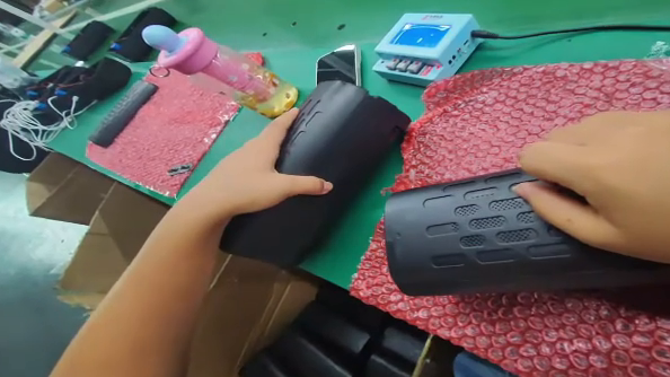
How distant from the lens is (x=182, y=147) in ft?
2.30

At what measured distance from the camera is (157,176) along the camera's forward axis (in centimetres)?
71.4

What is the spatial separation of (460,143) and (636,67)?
0.555 ft

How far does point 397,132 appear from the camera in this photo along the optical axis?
0.35 meters

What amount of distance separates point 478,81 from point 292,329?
87.8 centimetres

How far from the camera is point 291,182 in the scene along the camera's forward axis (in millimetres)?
290

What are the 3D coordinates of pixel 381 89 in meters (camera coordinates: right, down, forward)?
(0.060, -0.165, 0.435)

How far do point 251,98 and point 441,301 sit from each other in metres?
0.42

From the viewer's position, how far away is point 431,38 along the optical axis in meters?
0.35

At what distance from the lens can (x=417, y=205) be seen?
0.22 metres

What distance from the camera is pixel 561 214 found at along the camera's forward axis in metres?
0.14

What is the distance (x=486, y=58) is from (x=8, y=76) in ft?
8.21

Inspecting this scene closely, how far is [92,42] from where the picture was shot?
178.6cm

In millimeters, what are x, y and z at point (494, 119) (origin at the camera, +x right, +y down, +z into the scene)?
(152, -87, 314)

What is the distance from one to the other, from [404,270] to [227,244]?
0.18 m

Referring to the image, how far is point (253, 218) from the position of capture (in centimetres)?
33.6

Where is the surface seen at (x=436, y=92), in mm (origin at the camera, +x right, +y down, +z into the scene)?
(105, -131, 347)

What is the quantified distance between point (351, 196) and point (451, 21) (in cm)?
26.3
